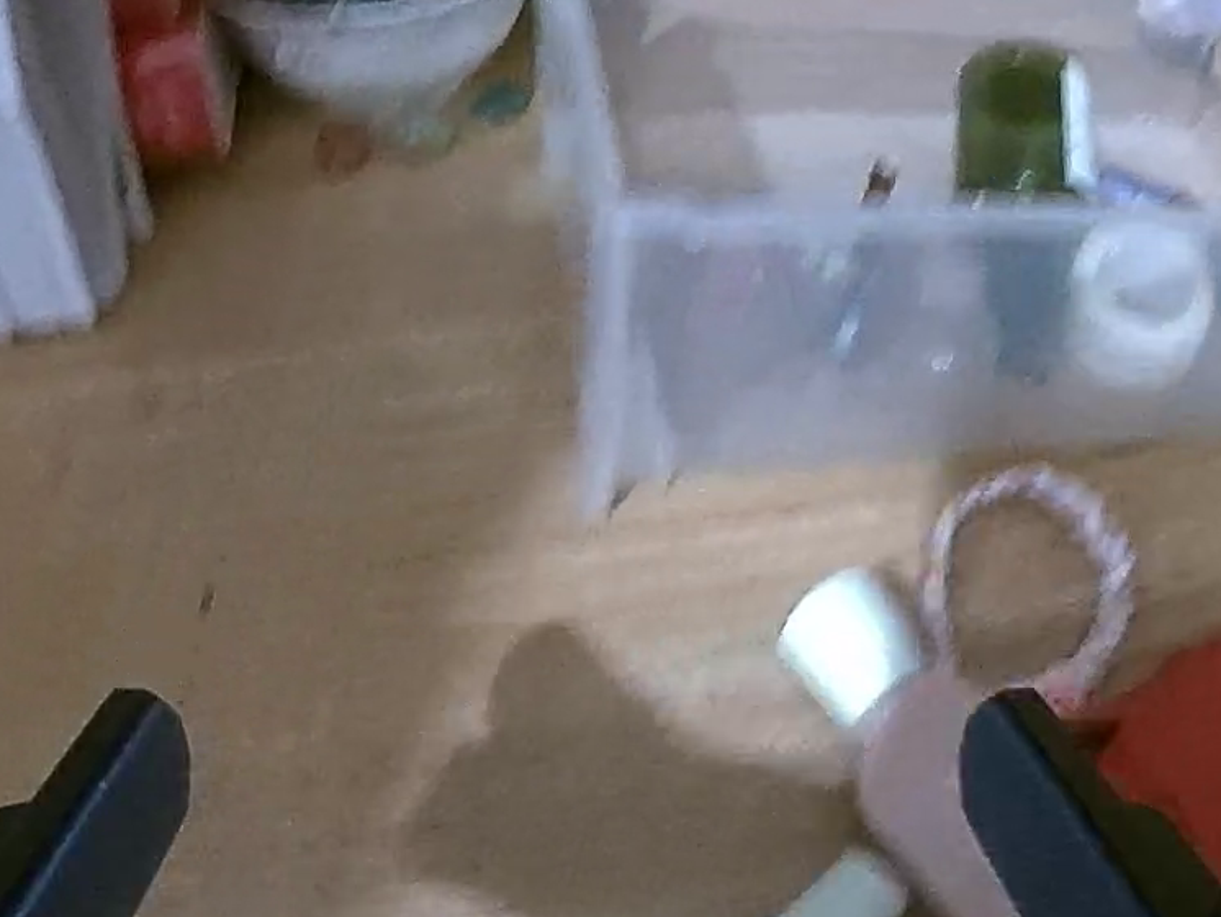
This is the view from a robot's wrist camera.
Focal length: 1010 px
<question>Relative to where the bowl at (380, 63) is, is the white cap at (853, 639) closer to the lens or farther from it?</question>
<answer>closer</answer>
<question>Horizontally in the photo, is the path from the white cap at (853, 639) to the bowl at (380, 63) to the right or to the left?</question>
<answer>left</answer>
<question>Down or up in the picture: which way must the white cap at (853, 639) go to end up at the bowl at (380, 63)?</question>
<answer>up</answer>
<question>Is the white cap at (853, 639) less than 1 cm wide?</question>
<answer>no</answer>
